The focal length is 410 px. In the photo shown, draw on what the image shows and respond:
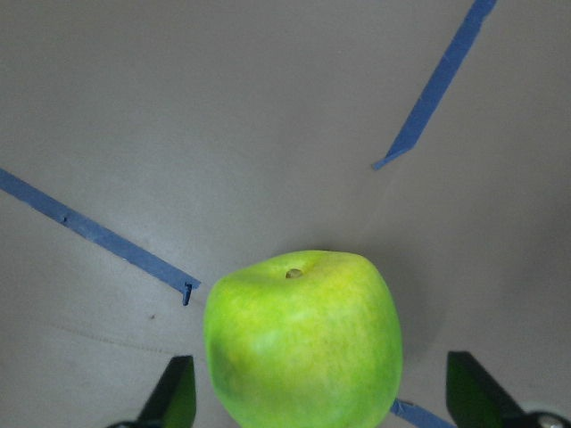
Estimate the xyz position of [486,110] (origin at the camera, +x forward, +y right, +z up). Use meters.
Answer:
(0.204, 0.098, 0.051)

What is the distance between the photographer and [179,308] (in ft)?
0.72

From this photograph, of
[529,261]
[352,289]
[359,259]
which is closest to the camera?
[352,289]

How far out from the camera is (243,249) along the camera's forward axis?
0.21m

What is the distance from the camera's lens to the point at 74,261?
0.22 m

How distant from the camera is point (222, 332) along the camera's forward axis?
0.16 meters

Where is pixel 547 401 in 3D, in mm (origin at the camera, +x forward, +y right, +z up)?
(203, 128, -93)

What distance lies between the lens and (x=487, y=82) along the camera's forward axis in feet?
0.67

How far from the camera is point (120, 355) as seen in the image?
22.2cm

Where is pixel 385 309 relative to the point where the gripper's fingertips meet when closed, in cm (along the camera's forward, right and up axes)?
(0.1, 2.6, 2.0)

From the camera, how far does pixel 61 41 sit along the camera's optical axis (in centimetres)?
22.2

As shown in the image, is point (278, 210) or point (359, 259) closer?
point (359, 259)

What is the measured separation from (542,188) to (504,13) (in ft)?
0.29

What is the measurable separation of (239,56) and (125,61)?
61 mm

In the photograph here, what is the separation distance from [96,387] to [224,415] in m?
0.07

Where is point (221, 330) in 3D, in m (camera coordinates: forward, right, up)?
(0.157, -0.025, -0.044)

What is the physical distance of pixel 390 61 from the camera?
0.681 ft

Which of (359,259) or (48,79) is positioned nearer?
(359,259)

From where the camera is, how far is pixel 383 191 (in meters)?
0.21

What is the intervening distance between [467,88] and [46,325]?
0.25 metres

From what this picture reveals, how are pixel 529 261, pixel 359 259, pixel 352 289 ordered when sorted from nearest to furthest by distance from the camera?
pixel 352 289
pixel 359 259
pixel 529 261

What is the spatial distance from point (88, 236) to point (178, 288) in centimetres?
5.6

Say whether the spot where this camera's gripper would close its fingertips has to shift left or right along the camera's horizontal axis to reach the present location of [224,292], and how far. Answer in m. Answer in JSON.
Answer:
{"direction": "left", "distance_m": 0.038}

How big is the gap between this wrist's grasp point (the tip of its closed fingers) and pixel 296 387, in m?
0.02

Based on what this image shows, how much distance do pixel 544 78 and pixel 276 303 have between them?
0.559 feet

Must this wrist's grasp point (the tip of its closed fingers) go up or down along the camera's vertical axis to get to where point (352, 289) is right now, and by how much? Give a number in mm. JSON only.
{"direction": "up", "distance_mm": 29}

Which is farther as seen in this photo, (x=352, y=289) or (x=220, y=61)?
(x=220, y=61)
